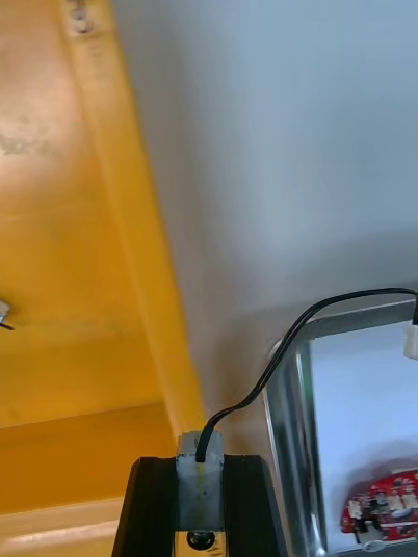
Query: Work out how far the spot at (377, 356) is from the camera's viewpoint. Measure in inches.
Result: 10.1 in
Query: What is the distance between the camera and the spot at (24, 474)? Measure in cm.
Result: 23.0 cm
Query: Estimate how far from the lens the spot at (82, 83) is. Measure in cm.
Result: 13.7 cm
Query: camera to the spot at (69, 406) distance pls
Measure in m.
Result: 0.262 m
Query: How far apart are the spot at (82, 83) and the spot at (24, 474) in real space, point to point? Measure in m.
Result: 0.210 m
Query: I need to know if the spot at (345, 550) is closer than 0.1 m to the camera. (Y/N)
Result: N
